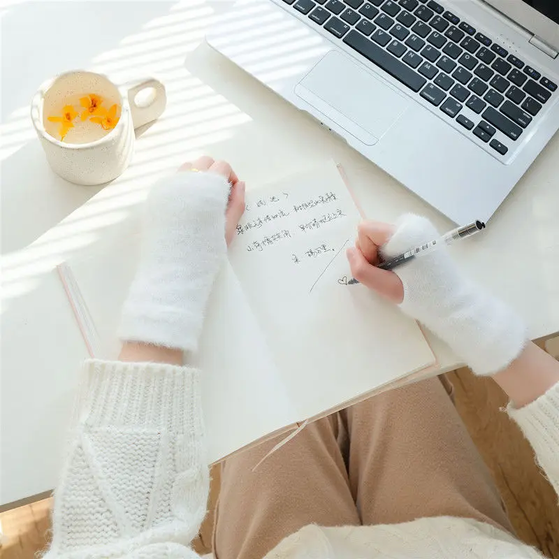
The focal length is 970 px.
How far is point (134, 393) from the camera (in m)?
0.802
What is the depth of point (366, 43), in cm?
91.2
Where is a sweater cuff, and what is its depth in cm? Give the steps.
Position in the image: (139, 397)
Edges: (79, 391), (200, 401)
Size in pixels = √((200 - 79)² + (401 - 391)²) = 121 px
Actual size ≈ 10.1 cm
Depth = focal length × actual size / size in pixels = 970 × 10.1 / 121 = 81.0 cm
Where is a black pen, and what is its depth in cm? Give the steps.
Position in the image: (430, 246)
Edges: (347, 282), (484, 223)
Size in pixels = √((484 - 347)² + (282 - 223)²) = 149 px
Actual size ≈ 12.4 cm
Depth = focal length × actual size / size in pixels = 970 × 12.4 / 149 = 80.7 cm
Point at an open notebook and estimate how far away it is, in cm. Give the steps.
Position in the image: (272, 314)
Edges: (68, 291), (420, 330)
Size in pixels = √((420 - 68)² + (330 - 291)²) = 354 px
Actual size ≈ 30.5 cm
Depth = focal length × actual size / size in pixels = 970 × 30.5 / 354 = 83.6 cm
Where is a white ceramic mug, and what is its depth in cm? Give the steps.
Position in the image: (98, 141)
Edges: (43, 148), (165, 93)
Size in pixels = √((165 - 43)² + (148 - 93)²) = 134 px
Actual size ≈ 11.4 cm
Depth = focal length × actual size / size in pixels = 970 × 11.4 / 134 = 82.5 cm
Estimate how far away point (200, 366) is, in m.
0.824
